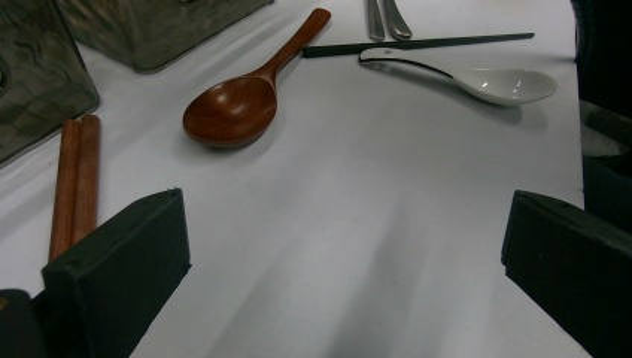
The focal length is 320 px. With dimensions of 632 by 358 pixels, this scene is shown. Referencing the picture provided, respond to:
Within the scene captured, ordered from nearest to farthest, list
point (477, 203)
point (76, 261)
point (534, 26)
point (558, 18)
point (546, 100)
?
point (76, 261), point (477, 203), point (546, 100), point (534, 26), point (558, 18)

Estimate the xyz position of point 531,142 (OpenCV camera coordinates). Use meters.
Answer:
(0.144, -0.024, 0.212)

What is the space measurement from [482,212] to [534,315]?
2.05 inches

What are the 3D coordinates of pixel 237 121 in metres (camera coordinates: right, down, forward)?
(-0.040, -0.029, 0.168)

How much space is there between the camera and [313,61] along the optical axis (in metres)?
0.233

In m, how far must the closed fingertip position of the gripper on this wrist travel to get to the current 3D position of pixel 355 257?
0.043

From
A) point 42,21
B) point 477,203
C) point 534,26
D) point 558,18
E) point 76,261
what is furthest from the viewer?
point 558,18

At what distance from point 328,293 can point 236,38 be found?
0.195 metres

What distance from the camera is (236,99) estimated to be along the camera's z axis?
0.177 meters

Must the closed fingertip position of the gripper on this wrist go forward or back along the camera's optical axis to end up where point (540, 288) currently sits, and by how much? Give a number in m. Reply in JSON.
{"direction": "back", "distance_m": 0.042}

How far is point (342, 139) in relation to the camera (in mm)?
188

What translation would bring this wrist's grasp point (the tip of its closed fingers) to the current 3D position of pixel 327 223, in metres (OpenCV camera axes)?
(-0.005, 0.015, 0.040)

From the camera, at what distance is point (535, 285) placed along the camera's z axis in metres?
0.071

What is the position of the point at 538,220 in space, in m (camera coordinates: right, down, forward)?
(0.049, 0.009, 0.070)

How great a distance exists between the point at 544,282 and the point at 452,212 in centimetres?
10.1

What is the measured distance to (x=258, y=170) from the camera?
0.166 metres

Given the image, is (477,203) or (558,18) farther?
(558,18)

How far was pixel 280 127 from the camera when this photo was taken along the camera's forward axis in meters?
0.187

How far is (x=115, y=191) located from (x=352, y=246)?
0.366ft

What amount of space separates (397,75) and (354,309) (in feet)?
0.570

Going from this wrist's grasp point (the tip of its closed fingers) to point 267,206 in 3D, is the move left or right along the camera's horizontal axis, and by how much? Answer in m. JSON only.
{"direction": "left", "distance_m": 0.033}

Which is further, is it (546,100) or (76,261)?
(546,100)

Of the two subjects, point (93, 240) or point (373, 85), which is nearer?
point (93, 240)

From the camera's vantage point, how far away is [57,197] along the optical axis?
0.136m

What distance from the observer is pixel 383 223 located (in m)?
0.157

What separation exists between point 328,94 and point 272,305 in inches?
5.42

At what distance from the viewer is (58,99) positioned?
0.508 ft
